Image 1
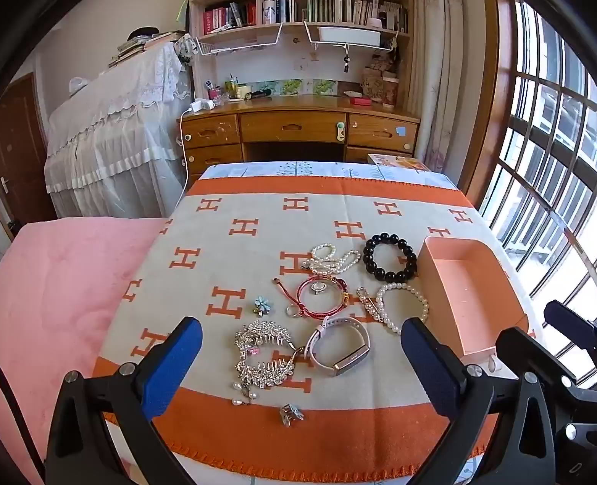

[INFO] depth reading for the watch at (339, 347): 23 cm
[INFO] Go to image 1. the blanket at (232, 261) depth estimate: 33 cm
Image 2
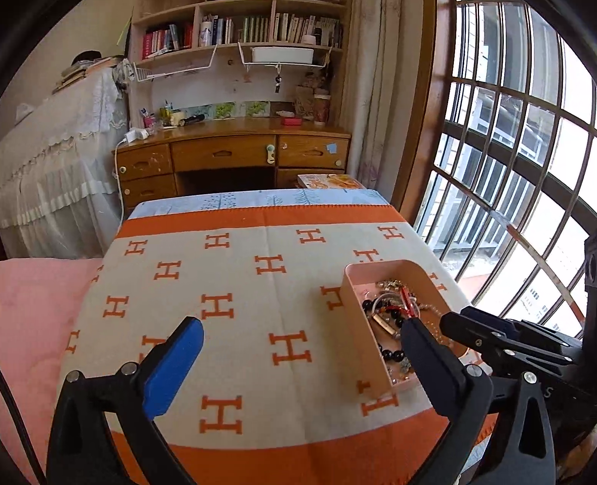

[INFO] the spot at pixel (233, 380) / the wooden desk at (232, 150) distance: 96 cm
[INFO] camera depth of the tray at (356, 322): 27 cm
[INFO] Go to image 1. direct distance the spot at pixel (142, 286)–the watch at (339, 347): 29 cm
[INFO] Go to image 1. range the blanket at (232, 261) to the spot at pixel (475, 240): 37 cm
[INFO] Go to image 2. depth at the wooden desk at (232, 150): 97 cm
